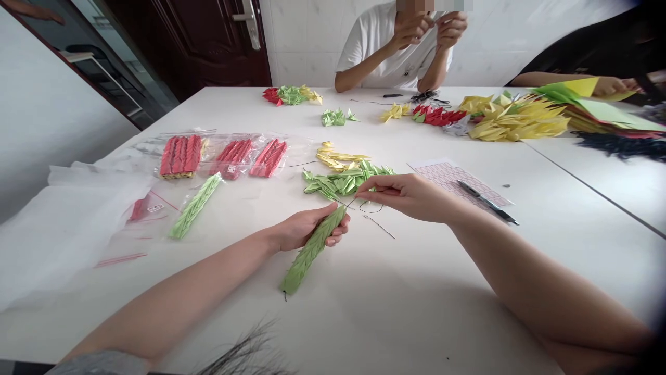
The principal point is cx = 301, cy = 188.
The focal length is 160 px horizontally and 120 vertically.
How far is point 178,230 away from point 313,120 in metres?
0.602

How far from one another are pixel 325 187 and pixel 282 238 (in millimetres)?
176

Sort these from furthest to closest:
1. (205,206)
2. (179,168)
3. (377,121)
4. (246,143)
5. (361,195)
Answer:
1. (377,121)
2. (246,143)
3. (179,168)
4. (205,206)
5. (361,195)

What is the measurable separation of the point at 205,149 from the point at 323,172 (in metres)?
0.339

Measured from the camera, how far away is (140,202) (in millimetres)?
356

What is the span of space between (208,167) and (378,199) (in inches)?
15.32

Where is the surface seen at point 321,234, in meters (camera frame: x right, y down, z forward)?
(0.030, 0.092, 0.246)

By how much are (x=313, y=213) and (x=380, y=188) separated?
10.5 cm

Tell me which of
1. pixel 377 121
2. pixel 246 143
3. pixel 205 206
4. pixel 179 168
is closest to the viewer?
pixel 205 206

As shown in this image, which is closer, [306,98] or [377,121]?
[377,121]

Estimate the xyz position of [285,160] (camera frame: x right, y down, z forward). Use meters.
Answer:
(-0.044, -0.097, 0.436)

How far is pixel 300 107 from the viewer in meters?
0.692

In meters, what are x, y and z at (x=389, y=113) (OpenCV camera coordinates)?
(0.321, -0.363, 0.601)

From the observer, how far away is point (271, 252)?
241 millimetres

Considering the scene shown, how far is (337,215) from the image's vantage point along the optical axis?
24.7cm

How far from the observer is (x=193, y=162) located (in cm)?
39.8

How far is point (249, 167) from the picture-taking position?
0.410 m

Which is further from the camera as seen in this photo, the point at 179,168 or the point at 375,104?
the point at 375,104

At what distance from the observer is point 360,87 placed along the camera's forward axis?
0.848m

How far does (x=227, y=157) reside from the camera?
0.423 meters

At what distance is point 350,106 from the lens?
674mm

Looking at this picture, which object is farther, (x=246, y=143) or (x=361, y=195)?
(x=246, y=143)

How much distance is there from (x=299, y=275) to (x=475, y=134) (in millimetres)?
731
